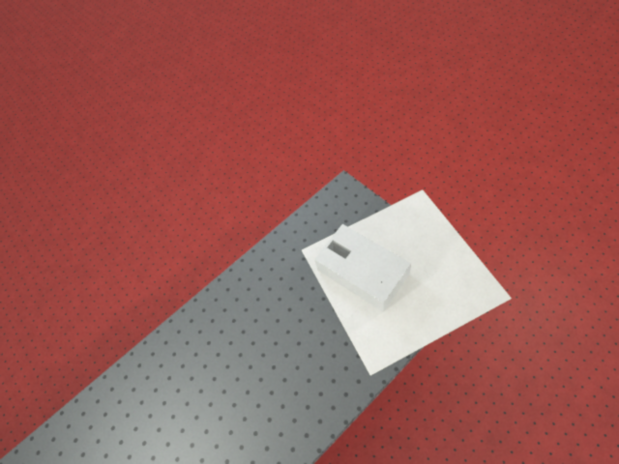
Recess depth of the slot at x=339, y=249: 44 mm
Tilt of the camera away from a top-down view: 31°
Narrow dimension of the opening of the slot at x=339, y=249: 29 mm
